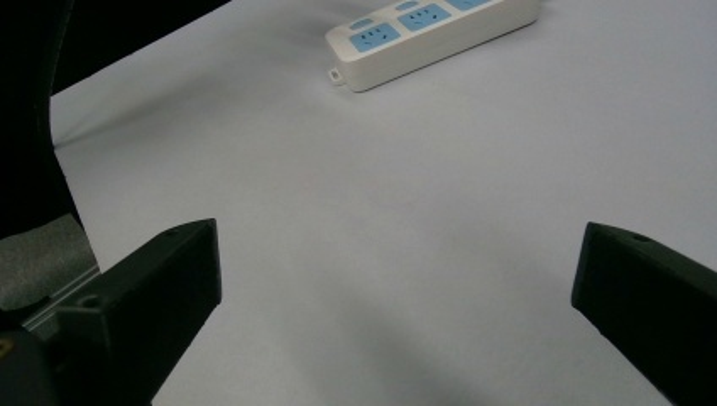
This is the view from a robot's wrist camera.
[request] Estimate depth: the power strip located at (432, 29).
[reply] The power strip located at (432, 29) sits about 26.7 centimeters away.
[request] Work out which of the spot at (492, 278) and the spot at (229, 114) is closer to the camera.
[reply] The spot at (492, 278), I think.
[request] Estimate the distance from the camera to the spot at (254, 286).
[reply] Its depth is about 20.2 centimeters.
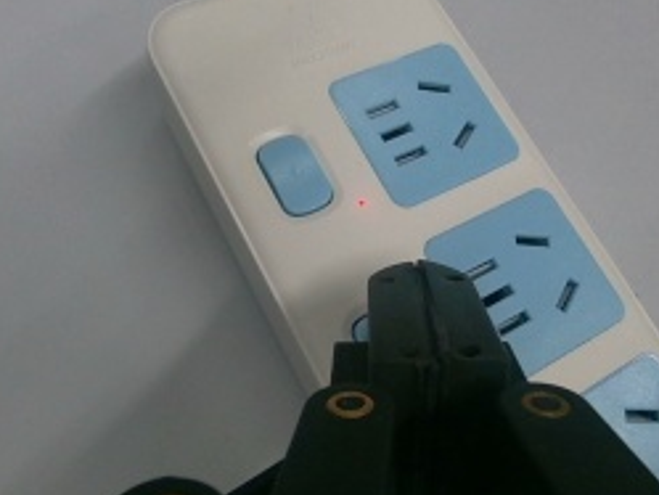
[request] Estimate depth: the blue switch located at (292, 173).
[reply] The blue switch located at (292, 173) sits about 12.1 centimeters away.
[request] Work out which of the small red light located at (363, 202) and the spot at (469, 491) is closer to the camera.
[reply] The spot at (469, 491), I think.
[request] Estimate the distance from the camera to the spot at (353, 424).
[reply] Its depth is about 6.7 centimeters.
